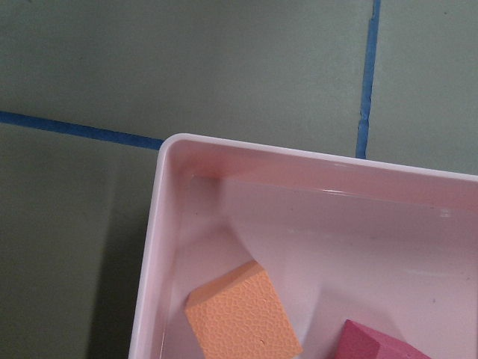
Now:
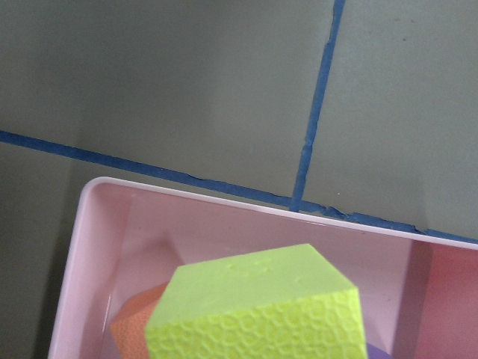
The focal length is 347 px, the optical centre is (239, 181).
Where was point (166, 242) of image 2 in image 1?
[226, 228]
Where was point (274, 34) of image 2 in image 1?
[319, 12]
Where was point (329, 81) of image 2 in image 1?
[378, 54]
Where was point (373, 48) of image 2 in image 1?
[417, 22]
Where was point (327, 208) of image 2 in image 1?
hidden
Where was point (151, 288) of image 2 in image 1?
[213, 279]
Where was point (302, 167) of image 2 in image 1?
[361, 141]
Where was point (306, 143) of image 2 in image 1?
[362, 117]
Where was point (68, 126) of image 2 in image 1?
[116, 111]
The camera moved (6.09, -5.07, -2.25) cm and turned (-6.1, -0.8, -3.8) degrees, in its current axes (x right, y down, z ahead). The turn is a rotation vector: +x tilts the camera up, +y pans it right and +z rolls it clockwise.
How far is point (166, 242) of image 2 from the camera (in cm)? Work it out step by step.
Same point in image 1: (226, 228)
Lens distortion: small
Without the rotation = (226, 228) rotated by (6.1, 0.8, 3.8) degrees = (229, 190)
Disparity in x = 229 − 166 = 63 px
Pixels from centre = 229 − 239 = -10 px
Depth = (focal length × move right − pixels from centre × move ahead) / disparity = (347 × 6.09 − (-10) × (-2.25)) / 63 = (2113.23 − 22.5) / 63 = 2090.73 / 63 = 33.2 cm
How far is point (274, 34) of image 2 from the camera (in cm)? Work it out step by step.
Same point in image 1: (319, 12)
Lens distortion: small
Without the rotation = (319, 12) rotated by (6.1, 0.8, 3.8) degrees = (342, -31)
Disparity in x = 342 − 274 = 68 px
Pixels from centre = 342 − 239 = 103 px
Depth = (focal length × move right − pixels from centre × move ahead) / disparity = (347 × 6.09 − 103 × (-2.25)) / 68 = (2113.23 − (-231.75)) / 68 = 2344.98 / 68 = 34.5 cm
